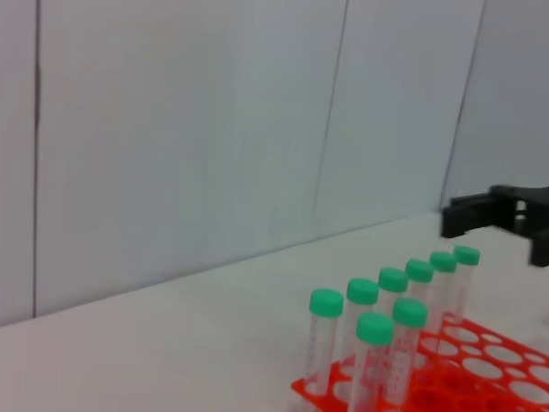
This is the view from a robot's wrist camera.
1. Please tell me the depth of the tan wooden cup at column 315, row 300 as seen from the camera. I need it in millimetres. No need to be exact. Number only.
not in view
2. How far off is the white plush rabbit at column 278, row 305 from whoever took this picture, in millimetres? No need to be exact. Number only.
can't see any white plush rabbit
3. Depth estimate for the point at column 44, row 326, please. I need it in millimetres. No need to be exact. Number only.
483
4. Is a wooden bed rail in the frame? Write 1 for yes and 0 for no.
0
5. please estimate depth for the tubes at column 374, row 329
I need it in millimetres. No need to be exact. Number only.
306
